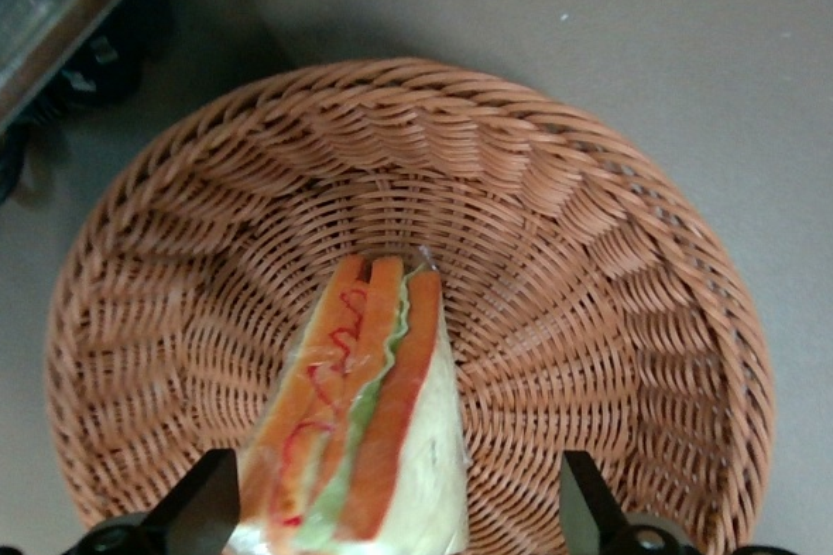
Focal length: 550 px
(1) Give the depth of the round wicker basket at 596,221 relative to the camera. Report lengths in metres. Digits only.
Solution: 0.211
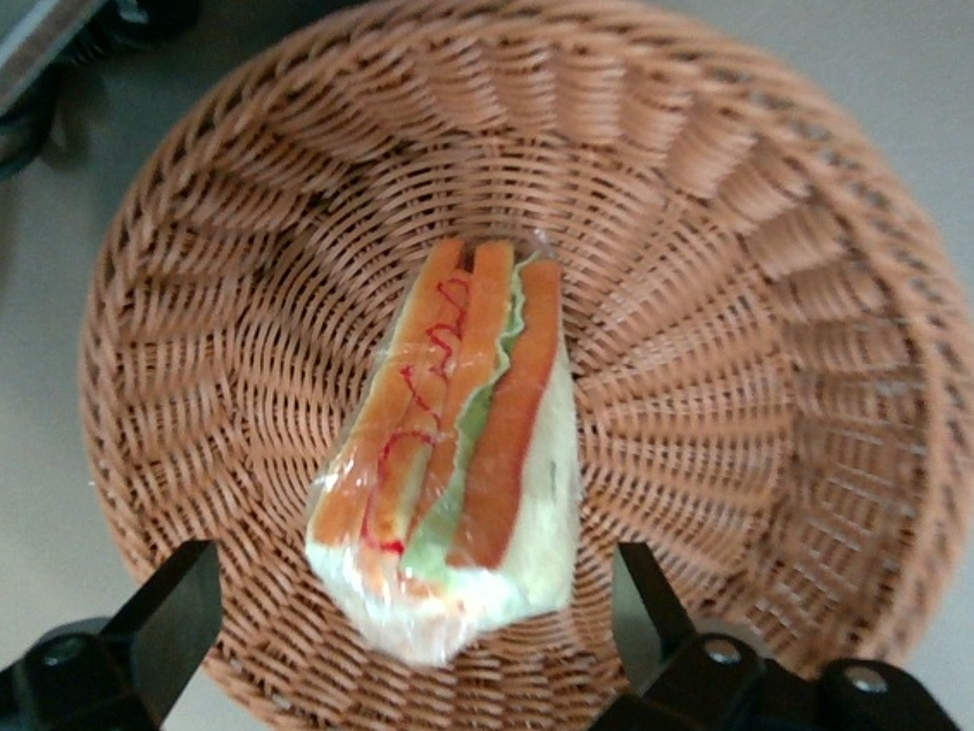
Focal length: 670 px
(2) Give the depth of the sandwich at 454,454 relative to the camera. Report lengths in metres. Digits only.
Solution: 0.157
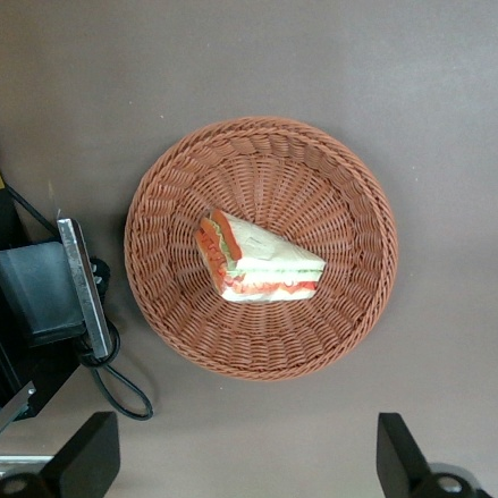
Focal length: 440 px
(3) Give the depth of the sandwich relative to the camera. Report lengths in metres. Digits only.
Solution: 0.408
